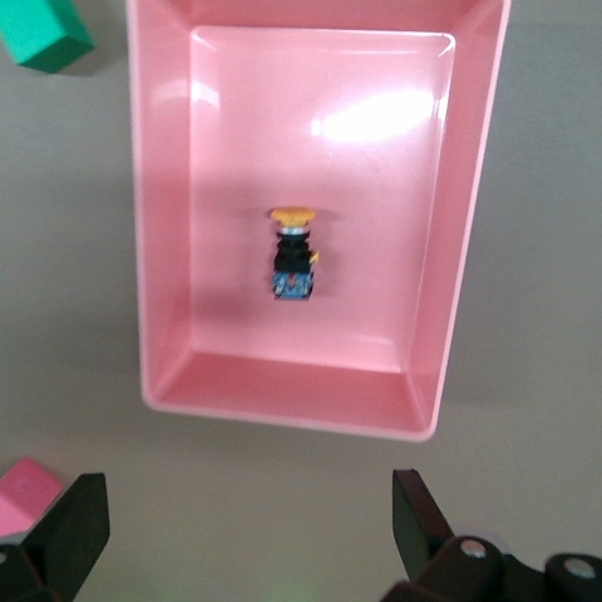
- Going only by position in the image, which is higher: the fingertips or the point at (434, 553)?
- The fingertips are higher in the image.
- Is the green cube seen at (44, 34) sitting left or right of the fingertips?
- With the gripper as reference, the green cube seen at (44, 34) sits to the left.
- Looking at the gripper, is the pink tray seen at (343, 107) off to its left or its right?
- In the photo, the pink tray seen at (343, 107) is found to the right of the gripper.
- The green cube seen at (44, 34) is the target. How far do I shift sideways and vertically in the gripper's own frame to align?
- The alignment correction needed for the green cube seen at (44, 34) in the end effector's frame is 0.173 m to the left and 0.243 m up.
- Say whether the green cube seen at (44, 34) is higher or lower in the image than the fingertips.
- The green cube seen at (44, 34) is higher in the image.
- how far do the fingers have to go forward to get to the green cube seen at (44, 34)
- Measured along the approach axis, the fingertips are short of the green cube seen at (44, 34) by 0.243 m.
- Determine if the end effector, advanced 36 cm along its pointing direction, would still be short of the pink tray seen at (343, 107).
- no
